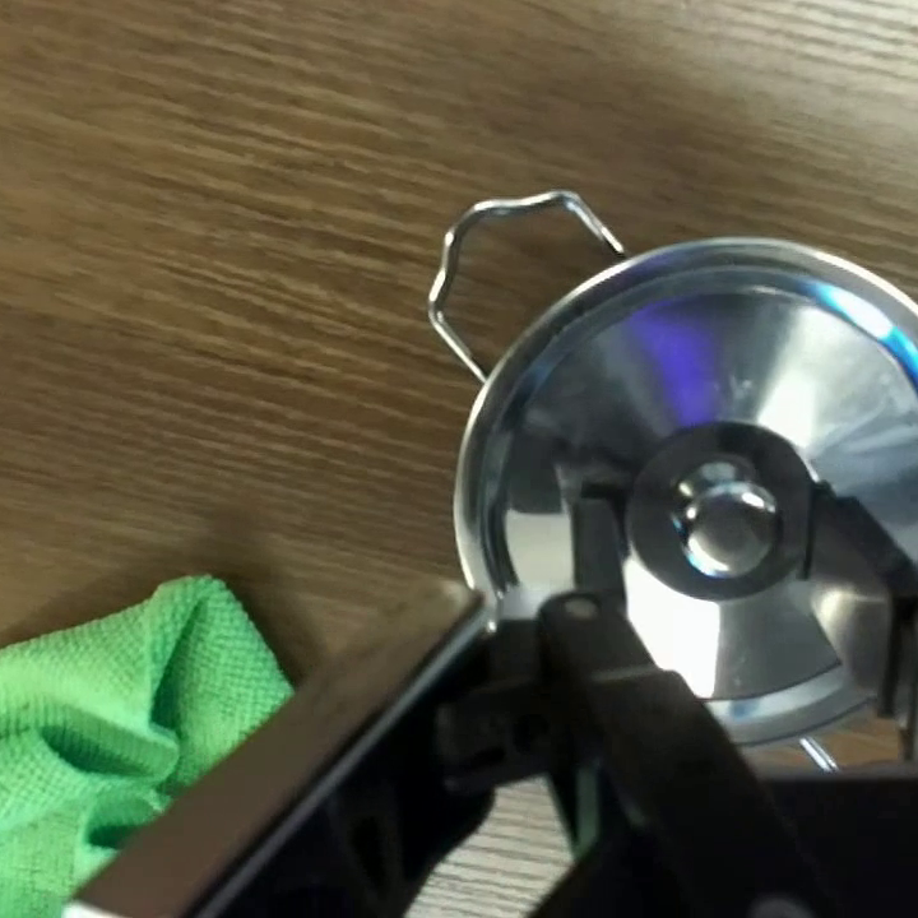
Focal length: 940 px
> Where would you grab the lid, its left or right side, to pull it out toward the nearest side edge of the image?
right
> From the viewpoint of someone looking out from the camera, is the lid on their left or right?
right
